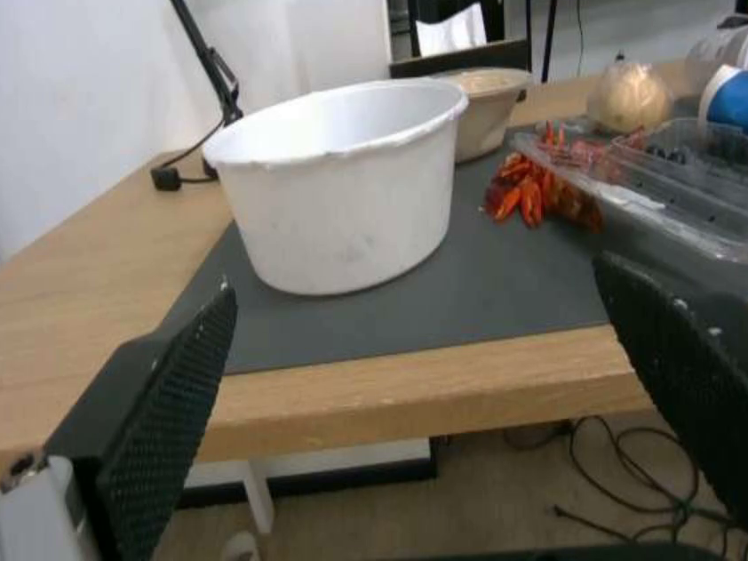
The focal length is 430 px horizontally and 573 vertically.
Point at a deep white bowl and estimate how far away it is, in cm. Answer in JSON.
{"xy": [340, 184], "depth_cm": 29.4}
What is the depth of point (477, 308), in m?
0.297
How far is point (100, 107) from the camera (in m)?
0.849
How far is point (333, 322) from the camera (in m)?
0.314
